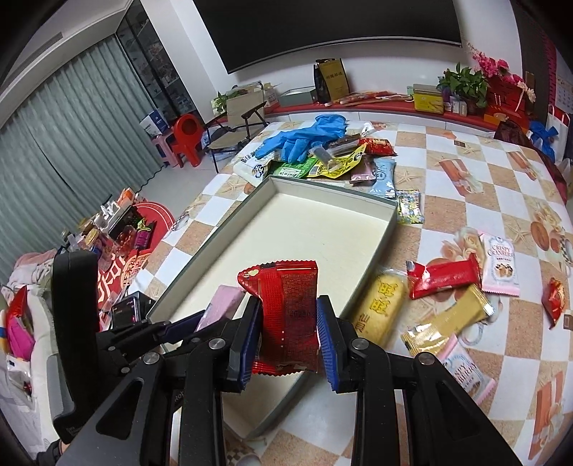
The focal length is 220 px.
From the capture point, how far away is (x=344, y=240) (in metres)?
0.260

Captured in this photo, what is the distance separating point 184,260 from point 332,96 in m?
1.372

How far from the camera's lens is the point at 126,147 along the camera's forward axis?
2.032 m

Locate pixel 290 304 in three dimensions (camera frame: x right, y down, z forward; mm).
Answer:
(1, 29, 108)

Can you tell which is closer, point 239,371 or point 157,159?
point 239,371

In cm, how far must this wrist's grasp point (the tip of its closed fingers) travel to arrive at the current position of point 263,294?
2.7

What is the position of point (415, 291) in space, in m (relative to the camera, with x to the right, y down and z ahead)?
(0.123, 0.045, 0.188)

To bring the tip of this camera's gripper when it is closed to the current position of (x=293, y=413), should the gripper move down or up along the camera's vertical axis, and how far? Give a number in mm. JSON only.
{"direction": "down", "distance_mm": 119}

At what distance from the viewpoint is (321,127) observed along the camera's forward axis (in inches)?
16.62

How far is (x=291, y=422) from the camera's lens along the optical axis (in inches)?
6.15

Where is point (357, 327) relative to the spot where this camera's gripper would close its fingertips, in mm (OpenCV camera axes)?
(60, 37, 53)

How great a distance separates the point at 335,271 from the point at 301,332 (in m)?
0.142

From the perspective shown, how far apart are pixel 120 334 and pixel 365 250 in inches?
10.57

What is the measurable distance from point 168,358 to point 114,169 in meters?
3.061

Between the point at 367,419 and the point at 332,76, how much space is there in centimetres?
157.3

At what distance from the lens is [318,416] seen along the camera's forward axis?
0.505 feet

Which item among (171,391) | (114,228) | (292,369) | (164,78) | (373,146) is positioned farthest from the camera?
(164,78)

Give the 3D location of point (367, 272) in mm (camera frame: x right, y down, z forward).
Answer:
(73, 26, 197)

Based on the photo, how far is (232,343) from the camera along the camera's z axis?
7.7 centimetres

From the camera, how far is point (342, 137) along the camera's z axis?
39.6cm

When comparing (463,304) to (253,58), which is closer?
(463,304)

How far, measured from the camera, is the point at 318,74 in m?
1.073

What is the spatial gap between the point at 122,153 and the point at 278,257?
9.716ft

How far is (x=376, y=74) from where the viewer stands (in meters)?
1.067

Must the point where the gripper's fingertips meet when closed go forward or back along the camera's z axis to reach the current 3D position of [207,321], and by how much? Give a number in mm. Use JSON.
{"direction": "forward", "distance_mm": 65}

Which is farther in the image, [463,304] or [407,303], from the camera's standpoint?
[407,303]

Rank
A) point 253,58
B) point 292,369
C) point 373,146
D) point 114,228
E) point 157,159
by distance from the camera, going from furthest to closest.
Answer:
1. point 157,159
2. point 253,58
3. point 114,228
4. point 373,146
5. point 292,369
